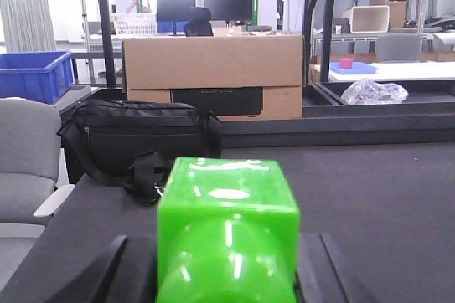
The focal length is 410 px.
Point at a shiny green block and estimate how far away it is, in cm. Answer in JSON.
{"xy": [227, 296], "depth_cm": 7.5}
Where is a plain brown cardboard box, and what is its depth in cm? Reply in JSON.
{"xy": [213, 75], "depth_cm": 103.3}
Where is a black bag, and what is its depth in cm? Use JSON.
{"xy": [138, 141], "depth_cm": 90.5}
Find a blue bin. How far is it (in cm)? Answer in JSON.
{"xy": [19, 75], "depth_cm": 156.1}
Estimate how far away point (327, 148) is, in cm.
106.1
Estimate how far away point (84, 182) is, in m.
0.913
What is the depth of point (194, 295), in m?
0.076
